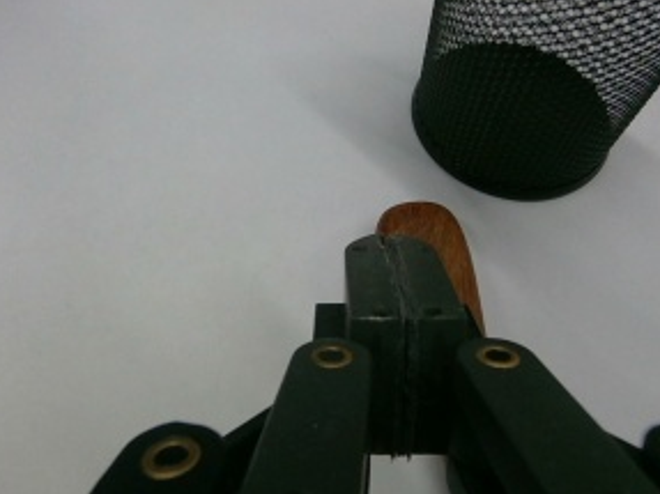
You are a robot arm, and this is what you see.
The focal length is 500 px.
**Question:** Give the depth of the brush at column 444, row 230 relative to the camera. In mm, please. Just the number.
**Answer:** 169

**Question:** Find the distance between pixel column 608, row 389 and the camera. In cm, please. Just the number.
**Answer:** 16.0

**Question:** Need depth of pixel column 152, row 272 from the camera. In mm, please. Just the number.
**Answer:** 175

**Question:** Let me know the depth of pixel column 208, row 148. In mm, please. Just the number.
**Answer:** 202

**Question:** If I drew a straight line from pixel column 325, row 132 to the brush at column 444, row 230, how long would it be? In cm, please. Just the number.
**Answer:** 7.0

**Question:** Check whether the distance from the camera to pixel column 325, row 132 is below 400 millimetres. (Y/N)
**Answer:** Y.

